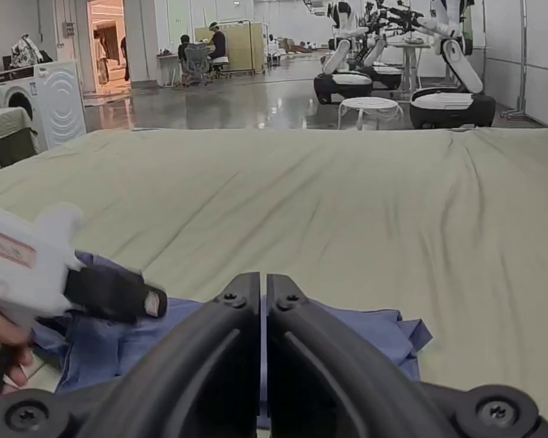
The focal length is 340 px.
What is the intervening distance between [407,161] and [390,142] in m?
0.178

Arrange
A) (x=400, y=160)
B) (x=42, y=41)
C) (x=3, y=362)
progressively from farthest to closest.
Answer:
(x=42, y=41)
(x=400, y=160)
(x=3, y=362)

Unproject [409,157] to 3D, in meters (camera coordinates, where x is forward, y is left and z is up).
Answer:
(0.856, -0.368, 0.155)

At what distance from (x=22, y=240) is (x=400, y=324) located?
13.78 inches

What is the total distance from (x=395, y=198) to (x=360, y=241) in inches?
6.94

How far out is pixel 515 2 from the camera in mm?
2375

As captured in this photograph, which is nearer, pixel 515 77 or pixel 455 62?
pixel 455 62

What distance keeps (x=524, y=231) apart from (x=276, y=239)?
1.400ft

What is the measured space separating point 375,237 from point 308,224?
0.381ft

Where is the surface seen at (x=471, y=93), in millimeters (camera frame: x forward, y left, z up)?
(2308, -1633, 934)

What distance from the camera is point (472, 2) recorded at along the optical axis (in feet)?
6.340

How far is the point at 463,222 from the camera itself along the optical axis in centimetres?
53.4

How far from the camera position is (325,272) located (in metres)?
0.462

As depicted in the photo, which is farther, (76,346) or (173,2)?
(173,2)

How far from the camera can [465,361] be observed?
302 millimetres

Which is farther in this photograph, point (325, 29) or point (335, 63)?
point (325, 29)

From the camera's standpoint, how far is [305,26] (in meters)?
7.020

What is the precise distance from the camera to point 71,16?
5.978m

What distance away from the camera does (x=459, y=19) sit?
6.362 ft

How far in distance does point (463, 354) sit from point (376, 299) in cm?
13.0

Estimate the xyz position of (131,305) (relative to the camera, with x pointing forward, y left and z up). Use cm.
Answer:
(28.5, 12.6, -8.4)

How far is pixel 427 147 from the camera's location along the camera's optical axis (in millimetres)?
919

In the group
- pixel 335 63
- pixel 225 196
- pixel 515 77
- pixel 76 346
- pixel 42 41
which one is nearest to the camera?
pixel 76 346
